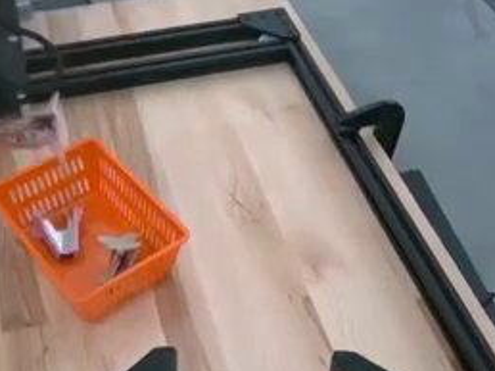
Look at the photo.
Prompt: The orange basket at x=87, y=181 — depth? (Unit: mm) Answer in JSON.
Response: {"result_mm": 598}

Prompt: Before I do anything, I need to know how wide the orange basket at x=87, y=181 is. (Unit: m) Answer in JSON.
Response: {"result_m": 0.117}

